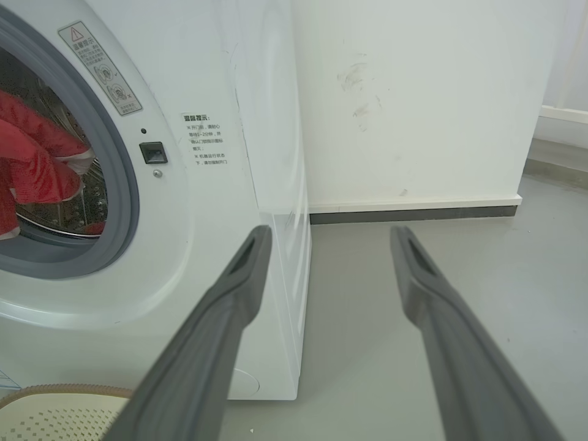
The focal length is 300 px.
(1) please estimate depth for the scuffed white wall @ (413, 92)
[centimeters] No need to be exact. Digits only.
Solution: 78
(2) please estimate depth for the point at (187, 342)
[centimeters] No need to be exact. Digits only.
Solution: 7
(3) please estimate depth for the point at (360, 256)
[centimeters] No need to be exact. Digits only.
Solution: 88
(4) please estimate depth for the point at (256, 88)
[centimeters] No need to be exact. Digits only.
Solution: 32
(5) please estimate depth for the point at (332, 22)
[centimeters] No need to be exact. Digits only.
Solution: 73
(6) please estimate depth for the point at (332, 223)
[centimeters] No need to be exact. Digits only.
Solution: 105
